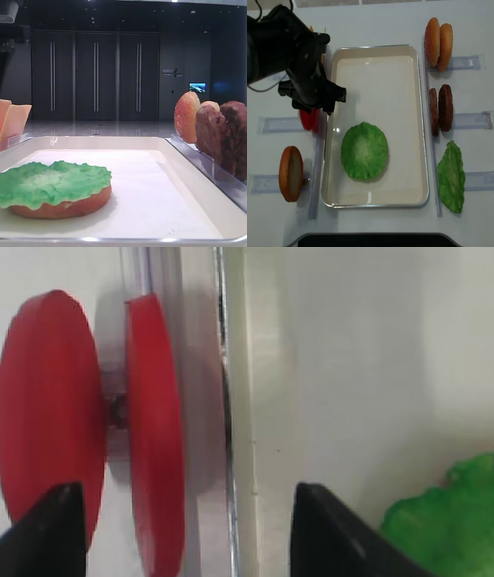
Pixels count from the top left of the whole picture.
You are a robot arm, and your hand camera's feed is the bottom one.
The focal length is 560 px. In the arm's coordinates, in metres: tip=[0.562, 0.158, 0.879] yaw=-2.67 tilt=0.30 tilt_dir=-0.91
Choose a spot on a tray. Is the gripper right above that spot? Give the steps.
Tray: at (364, 298)
Where the gripper would land: (191, 485)
Error right in the picture ≈ 0.060 m
Error up in the picture ≈ 0.049 m
Picture right, in the arm's axes = (cos(yaw), sin(yaw)) = (cos(-2.67), sin(-2.67)) = (-0.891, -0.454)
Picture up, in the arm's axes = (-sin(yaw), cos(yaw)) = (0.454, -0.891)
Move = error right × picture right + error up × picture up = 0.060 × (-0.891, -0.454) + 0.049 × (0.454, -0.891) = (-0.031, -0.071) m
New position = tip + move = (0.562, 0.158) + (-0.031, -0.071) = (0.531, 0.087) m
Length of the move = √((-0.031)² + (-0.071)²) = 0.077 m
Lined up (within 0.02 m)? 0.077 ≥ 0.02, so no
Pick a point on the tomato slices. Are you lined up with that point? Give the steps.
Tomato slices: at (52, 407)
Where the gripper would land: (191, 485)
Error right in the picture ≈ -0.037 m
Error up in the picture ≈ 0.018 m
Picture right, in the arm's axes = (cos(yaw), sin(yaw)) = (cos(-2.67), sin(-2.67)) = (-0.891, -0.454)
Picture up, in the arm's axes = (-sin(yaw), cos(yaw)) = (0.454, -0.891)
Move = error right × picture right + error up × picture up = -0.037 × (-0.891, -0.454) + 0.018 × (0.454, -0.891) = (0.041, 0.001) m
New position = tip + move = (0.562, 0.158) + (0.041, 0.001) = (0.603, 0.159) m
Length of the move = √(0.041² + 0.001²) = 0.041 m
Lined up (within 0.02 m)? 0.041 ≥ 0.02, so no
